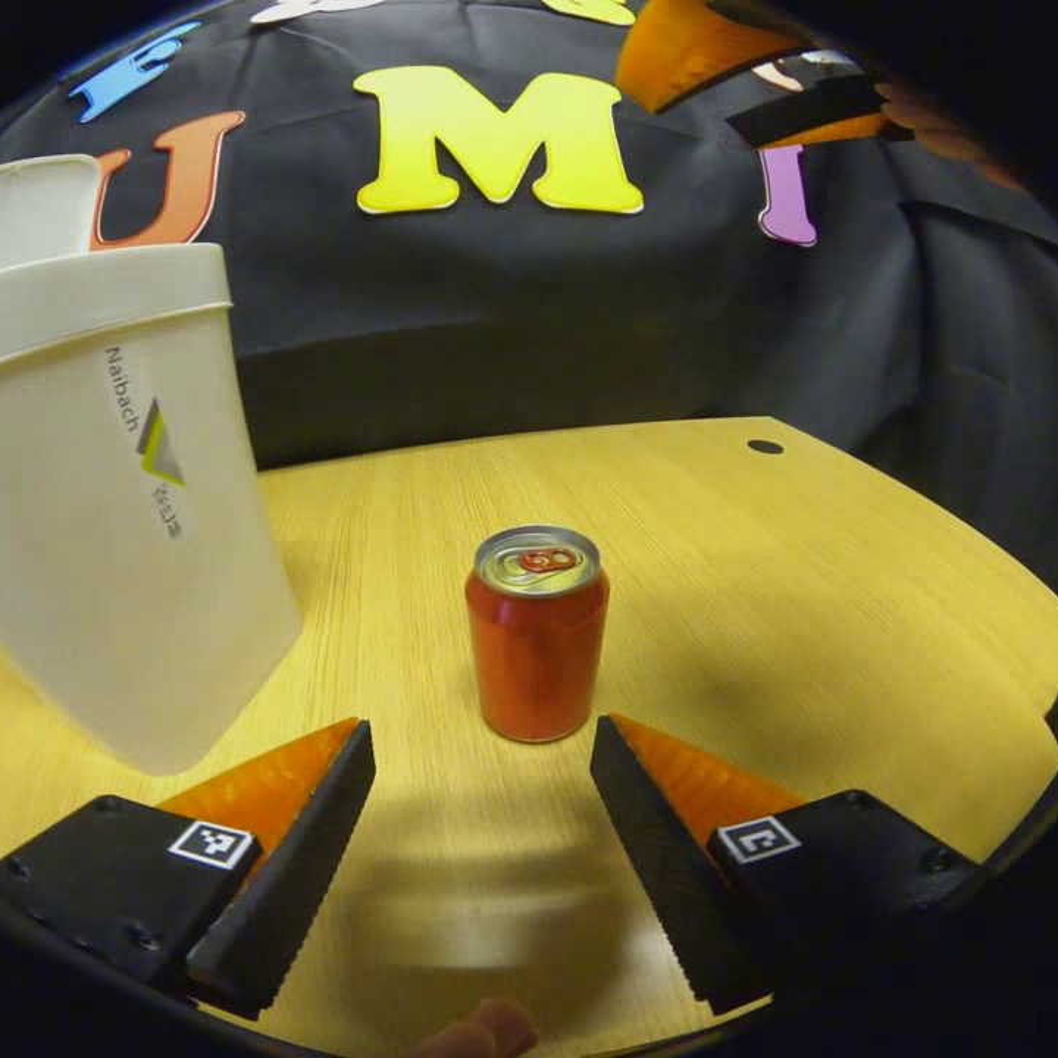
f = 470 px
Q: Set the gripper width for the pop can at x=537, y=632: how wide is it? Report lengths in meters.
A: About 0.054 m
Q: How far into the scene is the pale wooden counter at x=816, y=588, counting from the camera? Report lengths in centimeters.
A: About 32.1 cm
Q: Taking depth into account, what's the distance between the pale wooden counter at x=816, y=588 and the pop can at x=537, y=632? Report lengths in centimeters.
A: About 29.2 cm
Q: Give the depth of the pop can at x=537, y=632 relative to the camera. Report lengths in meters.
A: About 0.176 m
